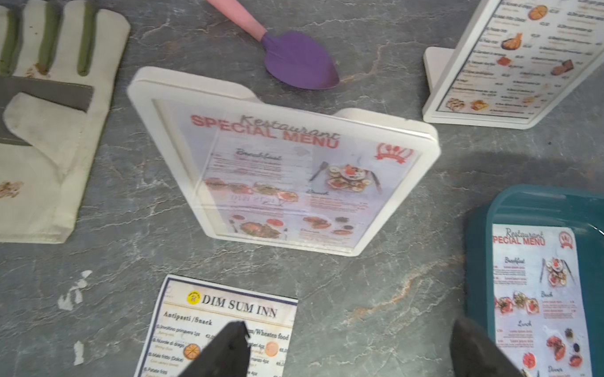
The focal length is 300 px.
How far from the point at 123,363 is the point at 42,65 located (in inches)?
12.31

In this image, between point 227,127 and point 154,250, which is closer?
point 227,127

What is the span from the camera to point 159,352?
0.33 meters

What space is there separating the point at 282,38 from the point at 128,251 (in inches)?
11.58

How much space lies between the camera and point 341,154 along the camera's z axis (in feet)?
0.58

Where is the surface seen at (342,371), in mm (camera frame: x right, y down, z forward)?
(47, 185, 331)

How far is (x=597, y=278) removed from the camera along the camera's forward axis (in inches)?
13.75

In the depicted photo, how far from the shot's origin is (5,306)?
0.34 metres

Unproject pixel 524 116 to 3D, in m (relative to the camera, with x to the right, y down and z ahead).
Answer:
(0.303, -0.092, 0.363)

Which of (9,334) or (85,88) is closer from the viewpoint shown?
(9,334)

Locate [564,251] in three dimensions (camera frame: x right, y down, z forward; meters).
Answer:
(0.347, 0.079, 0.353)

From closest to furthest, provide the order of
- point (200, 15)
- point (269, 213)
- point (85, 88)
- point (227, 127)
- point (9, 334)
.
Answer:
1. point (227, 127)
2. point (269, 213)
3. point (9, 334)
4. point (85, 88)
5. point (200, 15)

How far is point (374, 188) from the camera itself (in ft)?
0.68

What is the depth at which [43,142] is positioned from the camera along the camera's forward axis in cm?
35.4

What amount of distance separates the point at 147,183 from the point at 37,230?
0.10 metres

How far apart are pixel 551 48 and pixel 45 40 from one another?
557 millimetres

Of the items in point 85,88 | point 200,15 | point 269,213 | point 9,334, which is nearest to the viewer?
point 269,213

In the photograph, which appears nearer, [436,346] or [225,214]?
[225,214]

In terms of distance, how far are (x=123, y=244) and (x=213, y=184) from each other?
17.5 centimetres

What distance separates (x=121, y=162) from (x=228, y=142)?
0.775ft

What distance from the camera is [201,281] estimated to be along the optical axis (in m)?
0.34

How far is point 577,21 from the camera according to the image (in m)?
0.25

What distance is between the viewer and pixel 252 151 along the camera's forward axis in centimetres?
19.0
